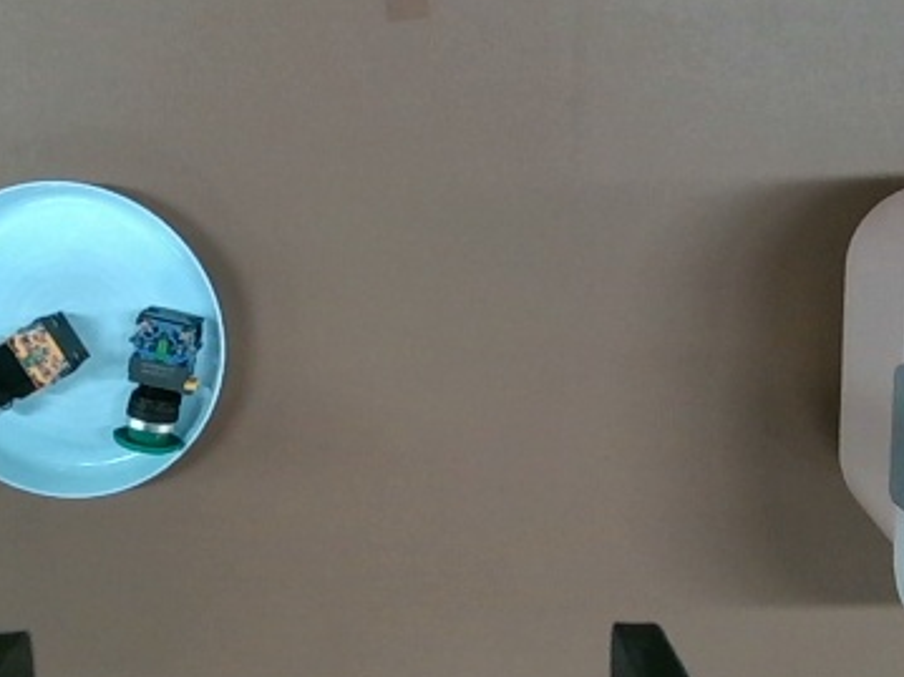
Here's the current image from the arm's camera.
[request] Quick one: is the gripper right or left of the plate at <59, 257> in the frame? Answer in JSON.
[reply] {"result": "right"}
[request] In the image, going from the orange switch to the plate at <59, 257>, is the direction up or down? Answer in JSON.
[reply] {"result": "up"}
[request] which way should the gripper go, right or left, to line up with the orange switch? Answer in JSON.
[reply] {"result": "left"}
